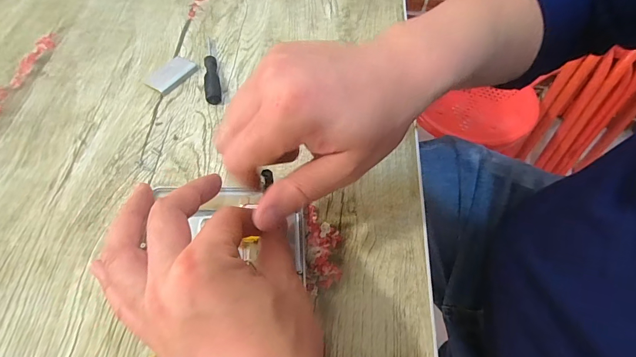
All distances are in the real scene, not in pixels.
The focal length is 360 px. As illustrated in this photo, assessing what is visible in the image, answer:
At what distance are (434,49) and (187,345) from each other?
21.5 cm

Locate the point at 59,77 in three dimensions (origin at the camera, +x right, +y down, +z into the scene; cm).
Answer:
(-27.5, -10.7, 38.0)

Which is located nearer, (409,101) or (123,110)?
(409,101)

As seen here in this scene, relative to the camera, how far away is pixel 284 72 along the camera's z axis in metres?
0.195

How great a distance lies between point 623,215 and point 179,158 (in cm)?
35.1

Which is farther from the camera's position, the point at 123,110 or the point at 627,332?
the point at 123,110

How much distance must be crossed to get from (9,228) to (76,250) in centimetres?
6.3

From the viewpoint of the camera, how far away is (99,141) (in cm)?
33.8

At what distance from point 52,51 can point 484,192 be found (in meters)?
0.526

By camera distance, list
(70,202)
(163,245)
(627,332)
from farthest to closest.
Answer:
1. (70,202)
2. (627,332)
3. (163,245)

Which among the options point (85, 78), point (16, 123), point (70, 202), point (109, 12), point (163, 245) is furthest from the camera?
point (109, 12)

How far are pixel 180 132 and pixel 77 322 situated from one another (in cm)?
17.7

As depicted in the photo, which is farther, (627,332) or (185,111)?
(185,111)

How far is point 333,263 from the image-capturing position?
279mm

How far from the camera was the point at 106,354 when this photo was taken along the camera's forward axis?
244 mm

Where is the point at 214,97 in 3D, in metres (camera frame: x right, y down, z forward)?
(-0.103, -0.081, 0.357)

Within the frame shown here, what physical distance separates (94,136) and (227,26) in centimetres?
19.9

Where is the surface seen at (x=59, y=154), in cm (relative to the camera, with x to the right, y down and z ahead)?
(-23.8, -2.2, 32.9)

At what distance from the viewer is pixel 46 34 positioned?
0.414 metres

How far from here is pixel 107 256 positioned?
200 mm

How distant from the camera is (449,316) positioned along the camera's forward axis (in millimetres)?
407

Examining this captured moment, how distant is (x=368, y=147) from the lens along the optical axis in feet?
0.671

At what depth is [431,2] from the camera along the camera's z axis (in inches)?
42.58
